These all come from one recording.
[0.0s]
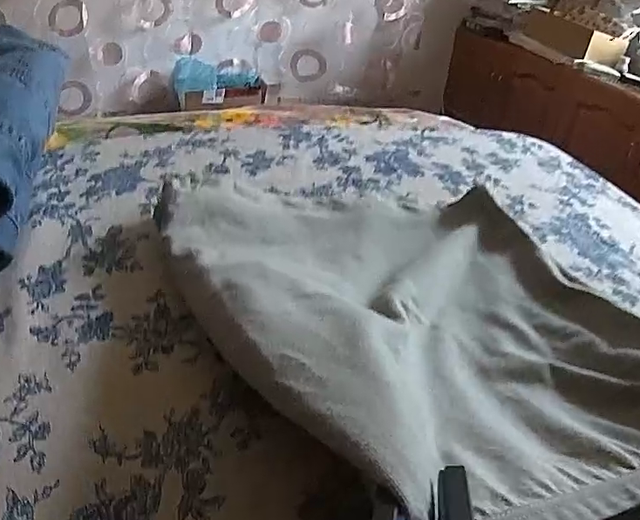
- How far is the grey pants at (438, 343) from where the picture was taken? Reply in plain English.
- Roughly 20.3 centimetres.
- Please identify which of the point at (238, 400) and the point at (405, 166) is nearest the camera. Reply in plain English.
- Pretty sure it's the point at (238, 400).
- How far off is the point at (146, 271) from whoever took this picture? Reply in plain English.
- Somewhere near 28.5 centimetres.
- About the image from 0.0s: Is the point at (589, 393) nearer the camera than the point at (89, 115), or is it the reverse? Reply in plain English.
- Looks like the point at (589, 393).
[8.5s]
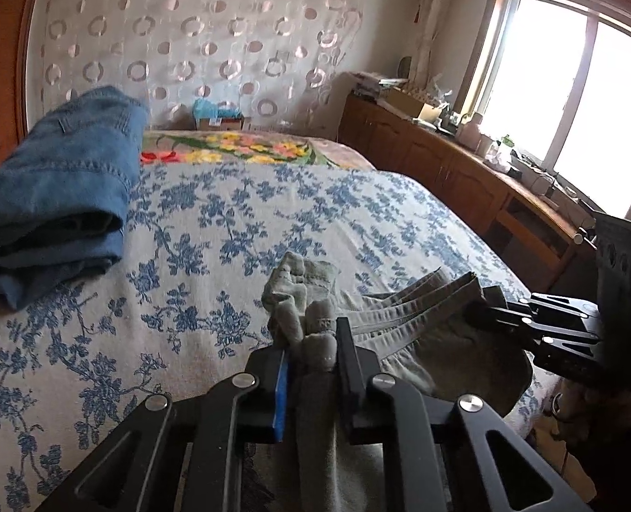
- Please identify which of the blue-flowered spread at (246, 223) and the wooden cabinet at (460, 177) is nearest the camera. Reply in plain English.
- The blue-flowered spread.
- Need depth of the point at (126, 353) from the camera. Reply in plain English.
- Roughly 15.6 centimetres.
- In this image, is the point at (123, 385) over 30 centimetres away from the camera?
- No.
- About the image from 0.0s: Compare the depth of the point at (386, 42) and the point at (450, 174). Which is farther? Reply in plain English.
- The point at (386, 42) is more distant.
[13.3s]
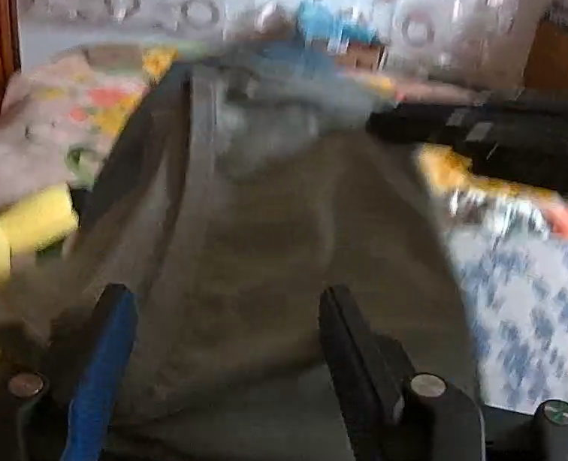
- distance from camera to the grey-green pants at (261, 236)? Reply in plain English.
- I'd estimate 17.3 centimetres.
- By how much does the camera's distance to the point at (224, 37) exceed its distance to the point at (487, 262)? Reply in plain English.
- Roughly 147.8 centimetres farther from the camera.
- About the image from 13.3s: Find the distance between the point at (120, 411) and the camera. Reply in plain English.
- 11.3 centimetres.
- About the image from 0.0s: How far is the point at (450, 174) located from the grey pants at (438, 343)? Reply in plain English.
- They're about 26.4 centimetres apart.
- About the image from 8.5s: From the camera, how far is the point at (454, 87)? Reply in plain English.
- 161.0 centimetres, roughly.
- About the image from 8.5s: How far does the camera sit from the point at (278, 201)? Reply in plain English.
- About 35.4 centimetres from the camera.
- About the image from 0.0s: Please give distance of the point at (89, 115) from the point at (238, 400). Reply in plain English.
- Roughly 203.8 centimetres in a straight line.
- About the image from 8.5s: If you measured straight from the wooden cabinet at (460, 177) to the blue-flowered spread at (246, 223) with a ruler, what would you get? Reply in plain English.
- The distance is about 141.8 centimetres.
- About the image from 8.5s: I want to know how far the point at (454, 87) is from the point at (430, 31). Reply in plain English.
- I get 49.6 centimetres.
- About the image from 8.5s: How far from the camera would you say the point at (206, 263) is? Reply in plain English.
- Around 24.2 centimetres.
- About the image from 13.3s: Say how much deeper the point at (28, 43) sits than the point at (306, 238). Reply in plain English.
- About 152.6 centimetres further away.
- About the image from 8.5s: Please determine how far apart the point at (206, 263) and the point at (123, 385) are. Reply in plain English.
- Approximately 13.0 centimetres.
